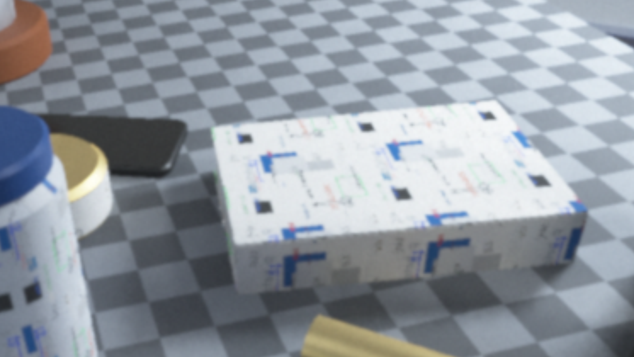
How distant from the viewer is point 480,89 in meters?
0.624

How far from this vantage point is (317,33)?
2.339 ft

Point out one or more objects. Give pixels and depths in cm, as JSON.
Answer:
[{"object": "book", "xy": [388, 198], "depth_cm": 44.0}]

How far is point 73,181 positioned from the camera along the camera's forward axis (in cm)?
44.1

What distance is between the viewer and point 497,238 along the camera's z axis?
43.2cm

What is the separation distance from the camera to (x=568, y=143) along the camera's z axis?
559mm

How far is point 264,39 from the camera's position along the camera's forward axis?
70.0 centimetres

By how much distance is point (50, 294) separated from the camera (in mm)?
308
